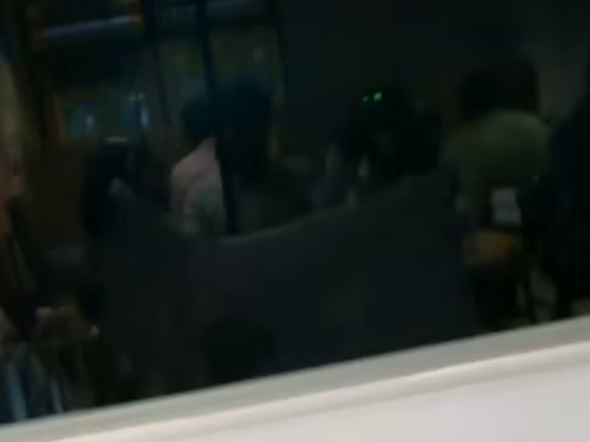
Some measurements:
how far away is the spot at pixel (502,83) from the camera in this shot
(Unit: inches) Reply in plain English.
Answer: The z-distance from the camera to the spot at pixel (502,83) is 27.6 inches.
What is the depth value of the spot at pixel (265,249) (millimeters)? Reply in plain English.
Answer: The estimated depth of the spot at pixel (265,249) from the camera is 669 millimeters.
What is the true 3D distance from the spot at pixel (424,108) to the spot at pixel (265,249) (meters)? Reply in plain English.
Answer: Measured in 3D, the distance from the spot at pixel (424,108) to the spot at pixel (265,249) is 0.178 meters.
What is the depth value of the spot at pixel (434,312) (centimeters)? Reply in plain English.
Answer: Relative to the camera, the spot at pixel (434,312) sits at a depth of 71.2 centimeters.
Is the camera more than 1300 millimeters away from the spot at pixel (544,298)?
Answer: no
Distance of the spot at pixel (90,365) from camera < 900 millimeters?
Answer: yes
